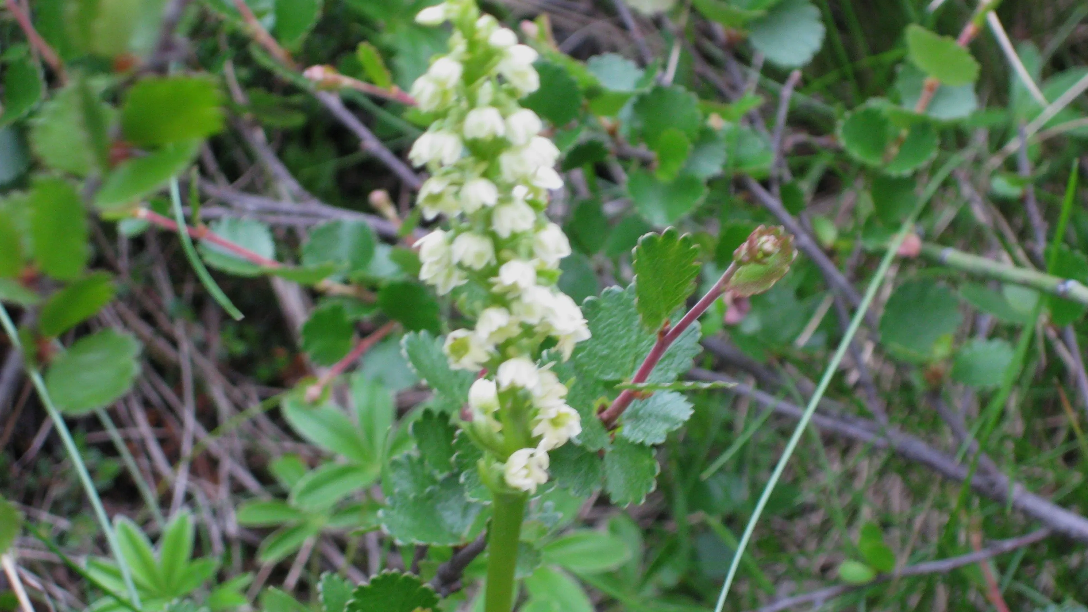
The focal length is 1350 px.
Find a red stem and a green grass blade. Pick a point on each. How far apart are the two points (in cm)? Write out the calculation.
Red stem: at (663, 349), depth: about 14.8 cm
Green grass blade: at (196, 259), depth: about 19.9 cm
Difference in the image plane: about 6.8 cm
Depth difference = 19.9 - 14.8 = 5.1 cm
Distance = sqrt(difference in the image plane^2 + depth difference^2) = sqrt(6.8^2 + 5.1^2) = 8.5 cm
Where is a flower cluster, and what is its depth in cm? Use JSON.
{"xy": [495, 238], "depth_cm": 13.5}
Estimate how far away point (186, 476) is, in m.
0.270
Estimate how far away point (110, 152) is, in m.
0.115
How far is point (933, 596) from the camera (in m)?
0.252
